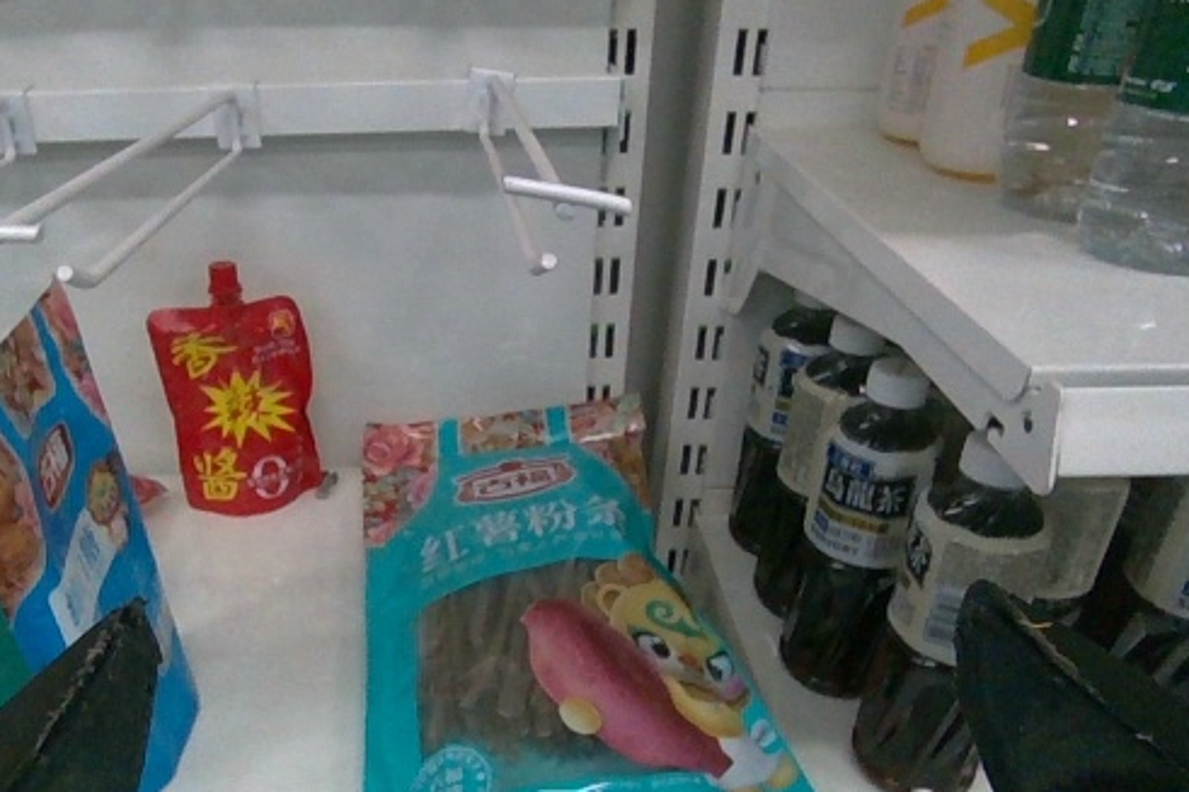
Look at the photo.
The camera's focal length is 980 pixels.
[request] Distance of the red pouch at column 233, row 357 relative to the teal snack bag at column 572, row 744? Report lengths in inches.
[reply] 13.1 inches
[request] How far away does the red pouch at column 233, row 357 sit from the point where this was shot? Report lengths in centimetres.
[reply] 62.6 centimetres
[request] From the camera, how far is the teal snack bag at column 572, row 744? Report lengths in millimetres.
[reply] 436 millimetres
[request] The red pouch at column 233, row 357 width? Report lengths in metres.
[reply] 0.096 metres
